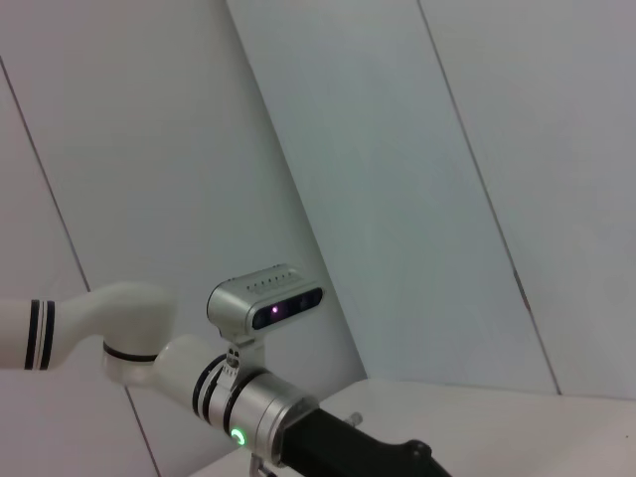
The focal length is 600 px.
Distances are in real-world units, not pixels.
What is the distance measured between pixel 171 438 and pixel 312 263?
1.206 feet

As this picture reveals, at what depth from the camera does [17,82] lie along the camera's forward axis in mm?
905

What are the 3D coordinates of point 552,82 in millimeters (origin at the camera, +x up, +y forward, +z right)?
(168, 649, 243)

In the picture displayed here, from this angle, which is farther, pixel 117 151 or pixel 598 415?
pixel 117 151

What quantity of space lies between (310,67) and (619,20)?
0.468 metres

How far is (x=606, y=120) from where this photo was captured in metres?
0.610

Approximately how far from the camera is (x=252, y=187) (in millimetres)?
1048

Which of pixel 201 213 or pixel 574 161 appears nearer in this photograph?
pixel 574 161

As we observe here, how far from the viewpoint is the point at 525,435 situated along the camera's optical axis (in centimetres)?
66.7

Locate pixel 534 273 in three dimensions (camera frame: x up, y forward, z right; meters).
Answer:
(-0.041, 0.731, 0.253)

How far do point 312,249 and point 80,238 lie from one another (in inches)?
15.01

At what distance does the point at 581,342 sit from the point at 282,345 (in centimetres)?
50.0

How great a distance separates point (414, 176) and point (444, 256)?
0.387 ft

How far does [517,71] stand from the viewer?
26.63 inches

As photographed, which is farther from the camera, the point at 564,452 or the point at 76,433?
the point at 76,433

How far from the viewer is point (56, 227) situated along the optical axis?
90.6 cm

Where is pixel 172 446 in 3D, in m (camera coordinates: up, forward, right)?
(-0.317, 0.931, -0.234)

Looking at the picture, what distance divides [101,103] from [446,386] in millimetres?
685

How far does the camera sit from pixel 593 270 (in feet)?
2.189

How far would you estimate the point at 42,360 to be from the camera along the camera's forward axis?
529mm

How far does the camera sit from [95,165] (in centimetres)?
94.2
